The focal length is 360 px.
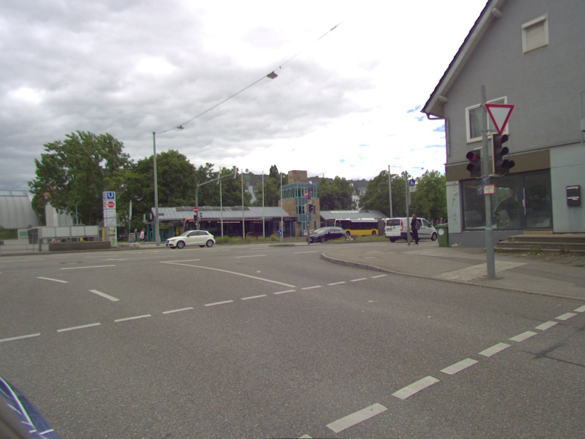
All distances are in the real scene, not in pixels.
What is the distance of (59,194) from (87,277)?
72.1 m

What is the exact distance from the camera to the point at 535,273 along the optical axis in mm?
7780

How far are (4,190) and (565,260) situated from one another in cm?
3762

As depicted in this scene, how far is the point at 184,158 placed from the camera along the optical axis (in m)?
69.6

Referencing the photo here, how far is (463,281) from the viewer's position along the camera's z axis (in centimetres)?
760

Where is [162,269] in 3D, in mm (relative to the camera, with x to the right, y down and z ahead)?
(-3642, 1375, 10420)

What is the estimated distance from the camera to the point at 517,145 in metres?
13.5

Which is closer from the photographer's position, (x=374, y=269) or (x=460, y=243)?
(x=374, y=269)

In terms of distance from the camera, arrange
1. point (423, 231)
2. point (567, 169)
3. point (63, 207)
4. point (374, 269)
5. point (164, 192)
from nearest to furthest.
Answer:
point (374, 269), point (567, 169), point (423, 231), point (164, 192), point (63, 207)

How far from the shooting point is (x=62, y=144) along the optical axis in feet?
248

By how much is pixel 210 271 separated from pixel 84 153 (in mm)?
68692

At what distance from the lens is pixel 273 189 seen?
80123mm

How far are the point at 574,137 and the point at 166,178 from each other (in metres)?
61.6

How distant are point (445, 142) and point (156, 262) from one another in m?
12.8

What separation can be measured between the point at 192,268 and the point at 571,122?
13.4m

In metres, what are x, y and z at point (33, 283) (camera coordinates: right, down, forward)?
(-5.82, 1.39, 8.43)

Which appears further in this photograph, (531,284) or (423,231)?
(423,231)

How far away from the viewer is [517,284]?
680 cm

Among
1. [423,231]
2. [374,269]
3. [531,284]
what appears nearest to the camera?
[531,284]

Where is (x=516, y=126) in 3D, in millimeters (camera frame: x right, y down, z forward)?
(8584, -3471, 13616)

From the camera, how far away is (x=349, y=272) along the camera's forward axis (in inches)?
356

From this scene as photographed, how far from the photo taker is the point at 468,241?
15.2m

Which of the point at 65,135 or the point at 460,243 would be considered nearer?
the point at 460,243
